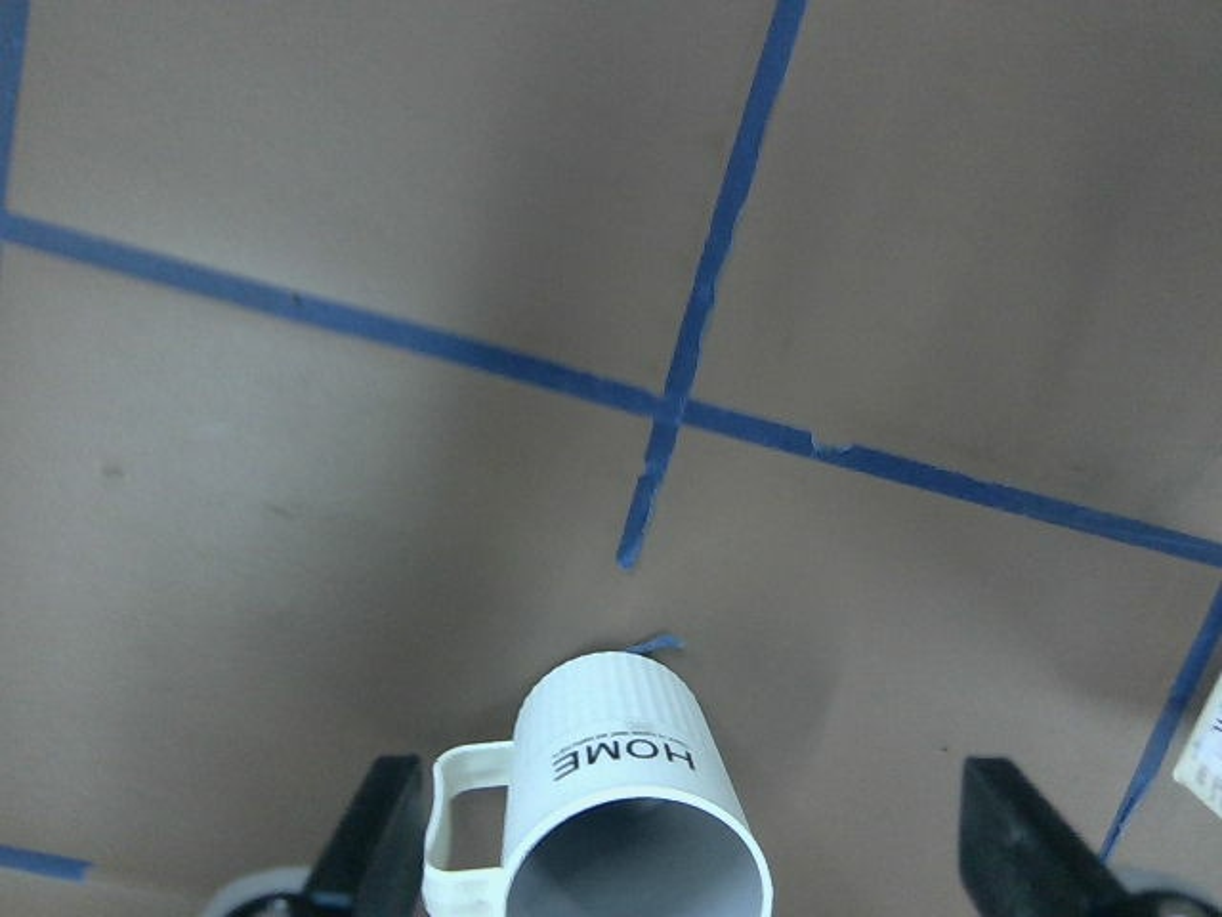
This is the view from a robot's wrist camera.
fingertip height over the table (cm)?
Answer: 18.1
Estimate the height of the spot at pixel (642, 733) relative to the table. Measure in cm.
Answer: 6.3
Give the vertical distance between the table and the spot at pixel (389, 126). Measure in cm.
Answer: 0.0
